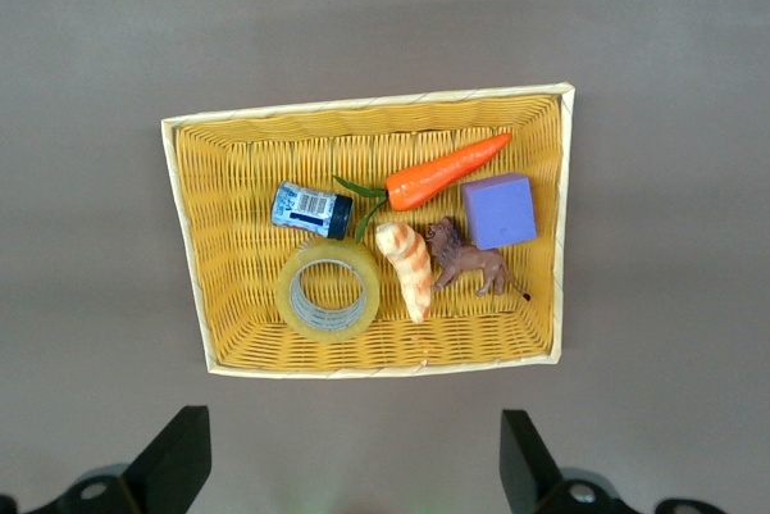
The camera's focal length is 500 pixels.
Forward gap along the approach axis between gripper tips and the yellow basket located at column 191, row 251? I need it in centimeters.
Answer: 34.5
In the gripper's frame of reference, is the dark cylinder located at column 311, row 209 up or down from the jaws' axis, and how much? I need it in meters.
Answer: 0.051 up
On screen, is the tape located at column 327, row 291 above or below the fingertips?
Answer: Above
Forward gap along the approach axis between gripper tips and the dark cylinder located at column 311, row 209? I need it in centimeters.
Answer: 34.9
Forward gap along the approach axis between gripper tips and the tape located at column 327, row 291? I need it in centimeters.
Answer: 40.9
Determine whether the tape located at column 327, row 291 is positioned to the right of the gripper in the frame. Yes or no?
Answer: No
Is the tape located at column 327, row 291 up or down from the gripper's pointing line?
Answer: down
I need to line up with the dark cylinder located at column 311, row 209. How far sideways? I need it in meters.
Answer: 0.068 to the left
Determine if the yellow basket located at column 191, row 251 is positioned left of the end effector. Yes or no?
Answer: Yes
